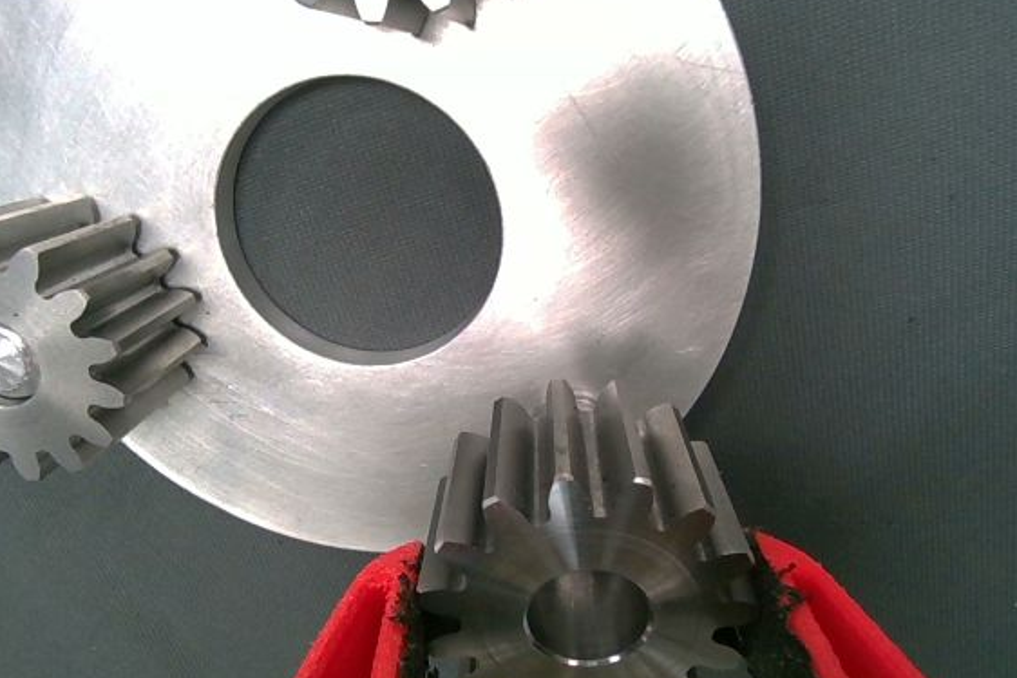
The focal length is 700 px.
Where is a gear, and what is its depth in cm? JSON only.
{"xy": [64, 342], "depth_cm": 10.1}
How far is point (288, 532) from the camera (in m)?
0.148
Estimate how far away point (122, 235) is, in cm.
11.6
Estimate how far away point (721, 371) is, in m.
0.134
